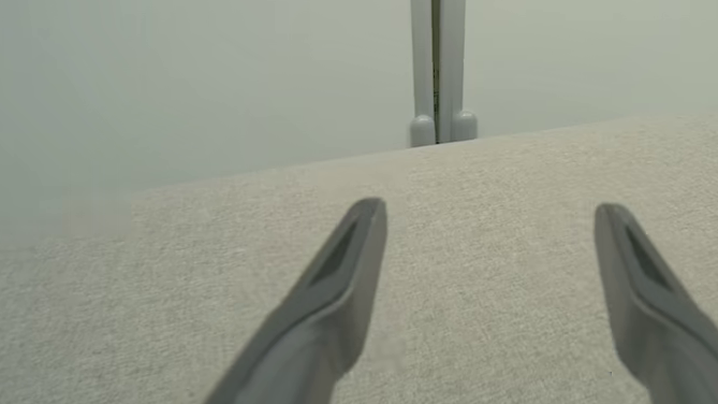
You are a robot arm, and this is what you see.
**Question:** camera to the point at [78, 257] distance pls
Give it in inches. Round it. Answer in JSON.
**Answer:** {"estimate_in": 13}

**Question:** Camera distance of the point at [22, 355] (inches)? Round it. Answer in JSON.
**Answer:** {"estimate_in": 11}

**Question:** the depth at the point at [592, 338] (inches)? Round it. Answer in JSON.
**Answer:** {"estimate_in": 9}

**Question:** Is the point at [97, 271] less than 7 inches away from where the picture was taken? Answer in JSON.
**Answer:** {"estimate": false}

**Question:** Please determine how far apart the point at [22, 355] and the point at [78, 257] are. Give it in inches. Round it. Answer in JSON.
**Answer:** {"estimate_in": 3}

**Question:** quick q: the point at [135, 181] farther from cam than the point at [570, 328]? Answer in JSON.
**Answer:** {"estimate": true}

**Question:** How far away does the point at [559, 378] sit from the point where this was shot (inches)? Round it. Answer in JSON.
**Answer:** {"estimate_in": 8}

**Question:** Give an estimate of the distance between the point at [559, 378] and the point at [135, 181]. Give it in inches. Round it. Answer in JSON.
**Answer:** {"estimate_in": 27}

